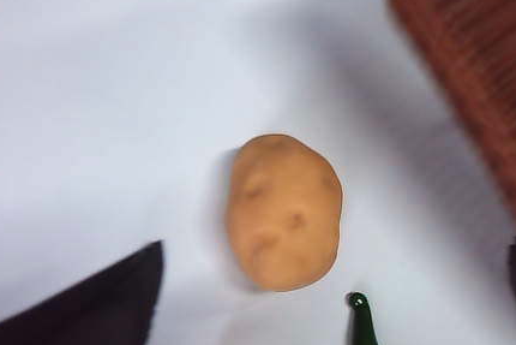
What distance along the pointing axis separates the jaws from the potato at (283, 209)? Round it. 14 centimetres
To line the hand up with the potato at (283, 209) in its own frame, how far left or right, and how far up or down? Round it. left: 3 centimetres and down: 6 centimetres
